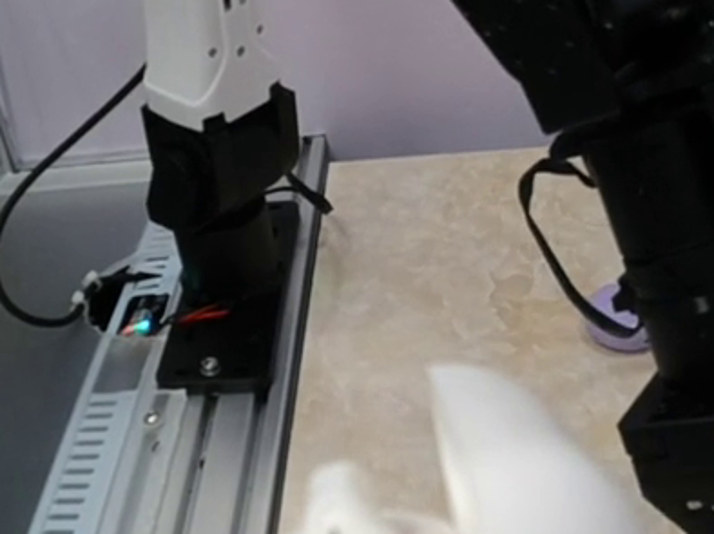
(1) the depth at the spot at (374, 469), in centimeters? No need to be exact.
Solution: 48 cm
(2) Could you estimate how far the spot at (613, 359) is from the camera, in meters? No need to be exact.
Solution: 0.52 m
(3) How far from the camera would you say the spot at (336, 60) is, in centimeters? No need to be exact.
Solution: 76 cm
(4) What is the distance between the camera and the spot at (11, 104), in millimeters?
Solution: 786 mm
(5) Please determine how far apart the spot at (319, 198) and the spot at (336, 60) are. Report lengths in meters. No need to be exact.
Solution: 0.16 m
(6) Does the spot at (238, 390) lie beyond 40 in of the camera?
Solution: no
